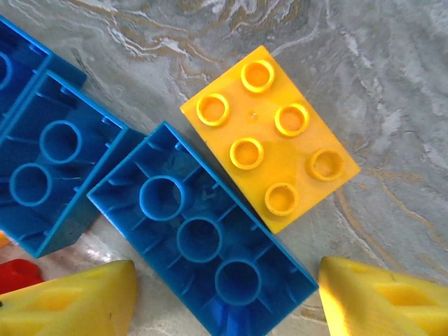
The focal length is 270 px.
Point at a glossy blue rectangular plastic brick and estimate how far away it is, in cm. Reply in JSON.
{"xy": [61, 143], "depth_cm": 9.0}
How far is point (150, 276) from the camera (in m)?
0.101
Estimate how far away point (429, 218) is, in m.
0.095
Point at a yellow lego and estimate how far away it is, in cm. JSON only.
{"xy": [264, 133], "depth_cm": 7.9}
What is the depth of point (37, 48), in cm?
8.8
